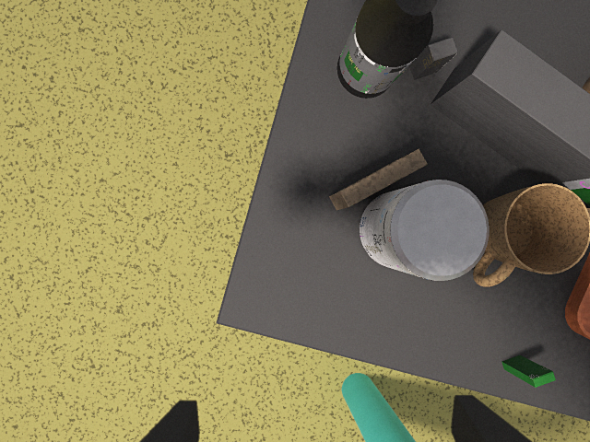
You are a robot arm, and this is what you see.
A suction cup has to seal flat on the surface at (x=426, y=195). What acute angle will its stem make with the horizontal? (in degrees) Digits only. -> 90
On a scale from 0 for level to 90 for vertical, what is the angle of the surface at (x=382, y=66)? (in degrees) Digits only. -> 90
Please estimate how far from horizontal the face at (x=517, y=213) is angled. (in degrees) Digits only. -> 0
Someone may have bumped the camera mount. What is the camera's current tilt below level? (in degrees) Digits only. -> 86
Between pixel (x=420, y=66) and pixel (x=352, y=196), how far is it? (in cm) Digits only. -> 15
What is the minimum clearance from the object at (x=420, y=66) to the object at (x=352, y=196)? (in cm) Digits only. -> 8
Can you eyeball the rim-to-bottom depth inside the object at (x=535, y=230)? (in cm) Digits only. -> 7
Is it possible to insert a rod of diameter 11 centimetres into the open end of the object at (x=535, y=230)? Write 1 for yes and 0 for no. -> 0
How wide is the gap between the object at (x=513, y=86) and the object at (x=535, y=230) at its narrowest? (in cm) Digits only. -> 2
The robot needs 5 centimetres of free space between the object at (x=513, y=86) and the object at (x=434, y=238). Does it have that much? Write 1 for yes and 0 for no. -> 1
